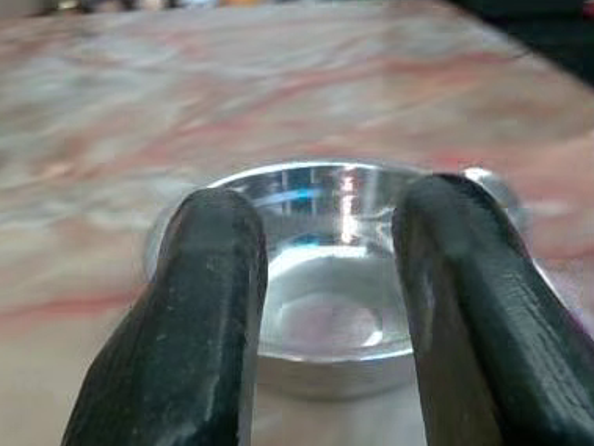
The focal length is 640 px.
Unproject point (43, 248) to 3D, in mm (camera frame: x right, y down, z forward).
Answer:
(-141, 14, 351)

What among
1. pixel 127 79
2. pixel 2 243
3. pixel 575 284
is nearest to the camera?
pixel 575 284

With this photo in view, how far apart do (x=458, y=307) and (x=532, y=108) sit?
495mm

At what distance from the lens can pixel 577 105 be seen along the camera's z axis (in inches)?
20.71

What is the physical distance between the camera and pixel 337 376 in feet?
0.721

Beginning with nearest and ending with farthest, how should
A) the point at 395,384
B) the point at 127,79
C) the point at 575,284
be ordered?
the point at 395,384
the point at 575,284
the point at 127,79

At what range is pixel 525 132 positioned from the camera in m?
0.477

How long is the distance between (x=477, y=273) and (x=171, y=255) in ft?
0.117

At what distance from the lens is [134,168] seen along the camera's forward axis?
0.440 meters

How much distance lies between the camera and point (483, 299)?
69 mm

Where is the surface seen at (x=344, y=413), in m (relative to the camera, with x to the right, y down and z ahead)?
(0.018, 0.072, 0.243)

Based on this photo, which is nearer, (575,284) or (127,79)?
(575,284)

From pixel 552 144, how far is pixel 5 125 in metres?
0.433

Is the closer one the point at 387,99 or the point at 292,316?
the point at 292,316

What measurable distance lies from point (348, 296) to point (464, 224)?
0.700 feet

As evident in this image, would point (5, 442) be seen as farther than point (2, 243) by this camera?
No

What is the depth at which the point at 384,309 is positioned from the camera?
0.284 metres

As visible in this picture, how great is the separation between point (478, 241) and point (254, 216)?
33mm

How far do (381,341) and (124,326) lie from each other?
0.211 m

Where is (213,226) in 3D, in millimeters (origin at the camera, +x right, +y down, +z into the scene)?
(-11, 0, 86)

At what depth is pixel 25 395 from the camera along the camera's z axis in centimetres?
25.5

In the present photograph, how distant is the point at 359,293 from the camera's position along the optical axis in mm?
293

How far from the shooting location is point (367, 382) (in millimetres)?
228
